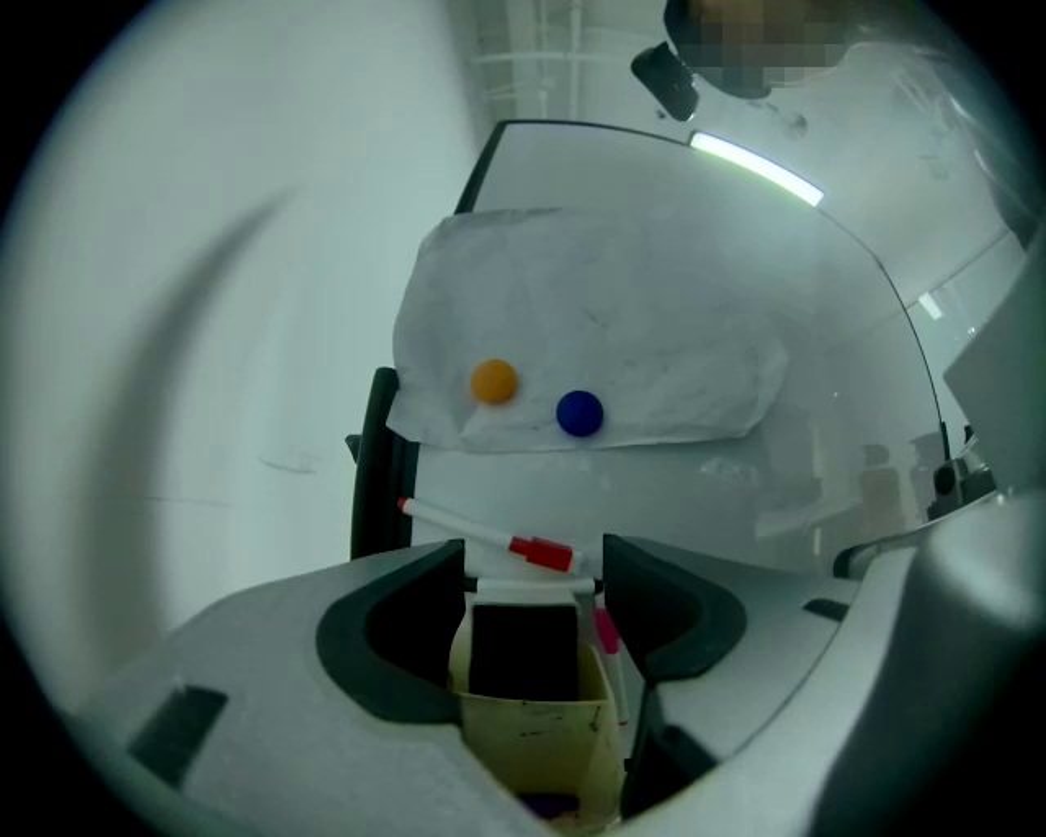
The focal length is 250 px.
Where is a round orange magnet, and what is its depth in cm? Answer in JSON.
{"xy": [492, 381], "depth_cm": 15.7}
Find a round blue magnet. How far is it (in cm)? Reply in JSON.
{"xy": [581, 412], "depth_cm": 14.8}
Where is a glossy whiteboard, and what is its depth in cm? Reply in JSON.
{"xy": [734, 483], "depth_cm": 14.3}
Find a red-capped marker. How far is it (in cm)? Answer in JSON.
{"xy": [489, 537], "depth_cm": 13.8}
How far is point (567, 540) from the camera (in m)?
0.140
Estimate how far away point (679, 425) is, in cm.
14.5
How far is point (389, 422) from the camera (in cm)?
14.9
